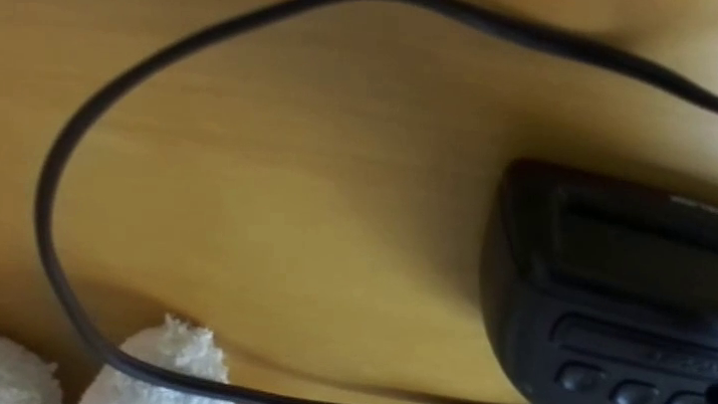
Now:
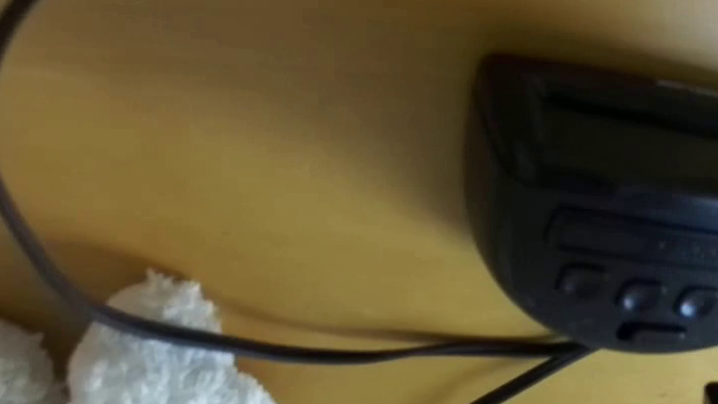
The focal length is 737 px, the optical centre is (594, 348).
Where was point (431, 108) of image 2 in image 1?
[456, 198]
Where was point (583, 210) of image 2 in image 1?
[589, 318]
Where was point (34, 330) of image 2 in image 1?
[49, 359]
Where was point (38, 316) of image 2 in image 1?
[55, 345]
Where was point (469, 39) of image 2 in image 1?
[501, 143]
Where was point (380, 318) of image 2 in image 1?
[380, 377]
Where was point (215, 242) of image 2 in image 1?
[234, 295]
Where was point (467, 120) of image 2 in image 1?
[489, 212]
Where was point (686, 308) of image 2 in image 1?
out of view
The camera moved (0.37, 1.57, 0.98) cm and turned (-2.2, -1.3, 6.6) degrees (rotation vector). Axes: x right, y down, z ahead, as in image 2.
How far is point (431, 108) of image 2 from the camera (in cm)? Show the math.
Same point in image 1: (456, 198)
Lens distortion: small
With the camera's turn undone = (456, 198) rotated by (2.2, 1.3, -6.6) degrees = (454, 185)
Parallax in y = 185 - 108 = 77 px
Pixels from centre = 185 - 348 = -163 px
Depth = (focal length * move down - pixels from centre * move ahead) / parallax = (737 * 1.57 - (-163) * 0.98) / 77 = (1157.09 - (-159.74)) / 77 = 1316.83 / 77 = 17.1 cm
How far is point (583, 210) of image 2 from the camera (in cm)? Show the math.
Same point in image 1: (589, 318)
Lens distortion: small
With the camera's turn undone = (589, 318) rotated by (2.2, 1.3, -6.6) degrees = (601, 289)
Parallax in y = 289 - 210 = 79 px
Pixels from centre = 289 - 348 = -59 px
Depth = (focal length * move down - pixels from centre * move ahead) / parallax = (737 * 1.57 - (-59) * 0.98) / 79 = (1157.09 - (-57.82)) / 79 = 1214.91 / 79 = 15.4 cm
